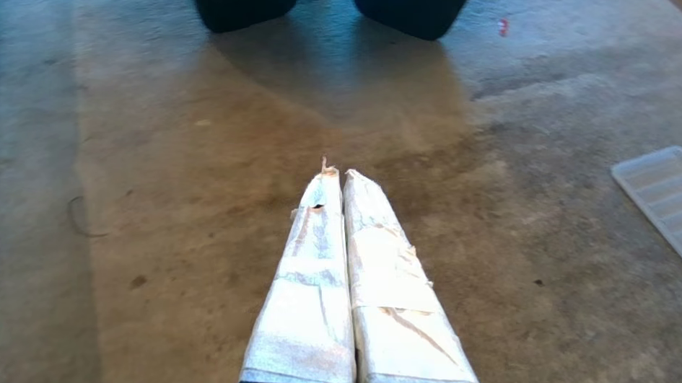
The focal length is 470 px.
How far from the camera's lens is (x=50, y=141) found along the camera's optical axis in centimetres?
84.1

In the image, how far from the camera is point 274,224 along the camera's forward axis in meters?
0.81

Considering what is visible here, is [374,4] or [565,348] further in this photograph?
[374,4]

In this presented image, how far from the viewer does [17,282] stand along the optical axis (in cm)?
68.7

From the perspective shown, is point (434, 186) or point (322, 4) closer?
point (434, 186)

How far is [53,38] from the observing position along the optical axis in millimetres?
992

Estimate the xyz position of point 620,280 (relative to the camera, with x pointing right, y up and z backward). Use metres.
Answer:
(0.477, -0.155, -0.842)

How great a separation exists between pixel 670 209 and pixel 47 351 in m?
1.11

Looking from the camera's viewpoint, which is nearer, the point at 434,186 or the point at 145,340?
the point at 145,340

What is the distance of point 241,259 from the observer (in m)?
0.76

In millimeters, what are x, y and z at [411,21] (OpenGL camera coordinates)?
(156, 390, -1107)

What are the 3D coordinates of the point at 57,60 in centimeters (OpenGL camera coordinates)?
(-61.2, 28.2, -95.6)

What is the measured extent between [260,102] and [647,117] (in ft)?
2.74

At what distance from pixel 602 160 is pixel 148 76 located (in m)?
0.95

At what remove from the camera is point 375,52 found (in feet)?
3.57

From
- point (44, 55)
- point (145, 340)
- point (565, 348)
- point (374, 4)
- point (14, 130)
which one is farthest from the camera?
point (374, 4)

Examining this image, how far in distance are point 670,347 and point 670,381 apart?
57mm

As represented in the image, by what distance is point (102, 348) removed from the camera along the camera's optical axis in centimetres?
65.4

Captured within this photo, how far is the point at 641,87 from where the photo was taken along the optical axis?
1131mm

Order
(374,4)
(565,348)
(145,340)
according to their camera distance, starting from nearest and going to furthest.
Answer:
1. (145,340)
2. (565,348)
3. (374,4)

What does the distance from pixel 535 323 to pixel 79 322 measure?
2.366 ft

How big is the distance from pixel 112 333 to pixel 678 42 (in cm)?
143.5

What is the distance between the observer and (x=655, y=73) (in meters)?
1.17
